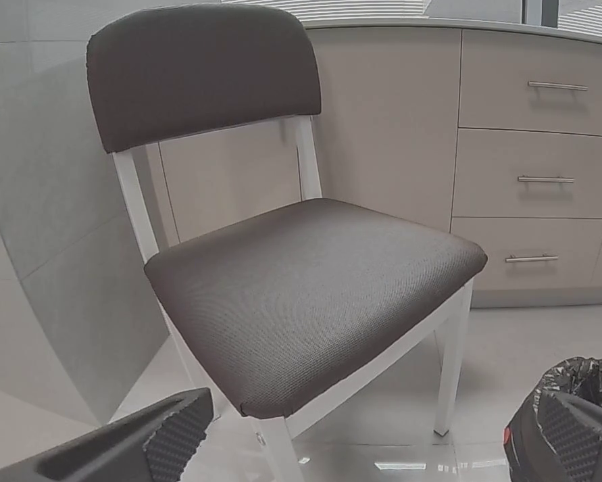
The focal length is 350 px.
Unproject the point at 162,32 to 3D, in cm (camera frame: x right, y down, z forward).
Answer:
(-21.0, -29.5, 45.2)

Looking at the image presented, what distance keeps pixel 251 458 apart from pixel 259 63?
0.742 m

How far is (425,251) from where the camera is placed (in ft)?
1.431

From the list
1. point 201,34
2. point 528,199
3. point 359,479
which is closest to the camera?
point 201,34

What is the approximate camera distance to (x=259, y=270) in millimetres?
446

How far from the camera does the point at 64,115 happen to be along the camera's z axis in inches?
24.66

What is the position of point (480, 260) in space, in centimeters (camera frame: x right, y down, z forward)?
(23.5, 2.8, 42.1)

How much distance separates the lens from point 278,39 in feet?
1.830

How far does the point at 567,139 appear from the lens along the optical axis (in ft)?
2.149

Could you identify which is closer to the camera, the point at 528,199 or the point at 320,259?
the point at 320,259

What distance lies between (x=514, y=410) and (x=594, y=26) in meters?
1.293

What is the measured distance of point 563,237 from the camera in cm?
76.6

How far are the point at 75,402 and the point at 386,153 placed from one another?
91.5cm

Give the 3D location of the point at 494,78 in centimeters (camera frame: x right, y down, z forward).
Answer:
(41.5, -36.1, 64.3)

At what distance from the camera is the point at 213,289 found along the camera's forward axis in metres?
0.414

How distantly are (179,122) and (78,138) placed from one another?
0.336m

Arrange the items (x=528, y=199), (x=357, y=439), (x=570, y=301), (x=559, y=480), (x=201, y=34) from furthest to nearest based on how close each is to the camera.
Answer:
(x=570, y=301) → (x=528, y=199) → (x=357, y=439) → (x=201, y=34) → (x=559, y=480)

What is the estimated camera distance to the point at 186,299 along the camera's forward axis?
405 millimetres

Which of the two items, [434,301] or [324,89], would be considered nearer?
[434,301]

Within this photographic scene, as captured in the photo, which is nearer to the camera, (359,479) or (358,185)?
(359,479)

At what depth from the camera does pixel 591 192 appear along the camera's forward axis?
693 millimetres

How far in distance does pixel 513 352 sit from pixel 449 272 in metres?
0.612

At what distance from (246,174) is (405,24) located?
51.5cm
